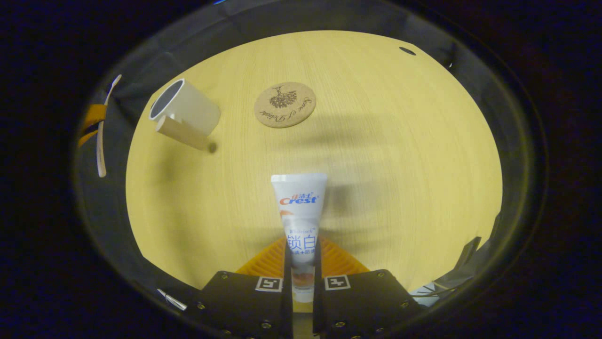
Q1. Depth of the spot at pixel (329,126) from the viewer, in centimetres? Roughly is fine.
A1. Approx. 19 centimetres

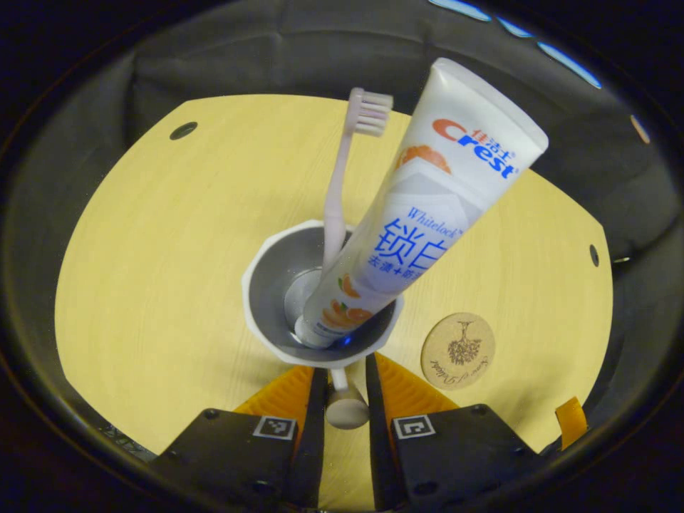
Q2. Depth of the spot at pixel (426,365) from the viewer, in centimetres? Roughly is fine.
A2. Approx. 19 centimetres

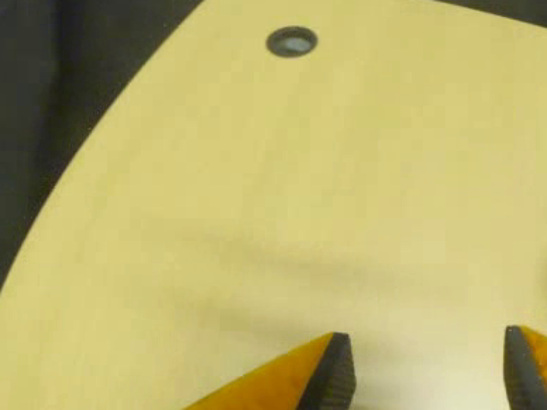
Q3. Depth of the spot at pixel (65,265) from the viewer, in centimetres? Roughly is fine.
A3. Approx. 35 centimetres

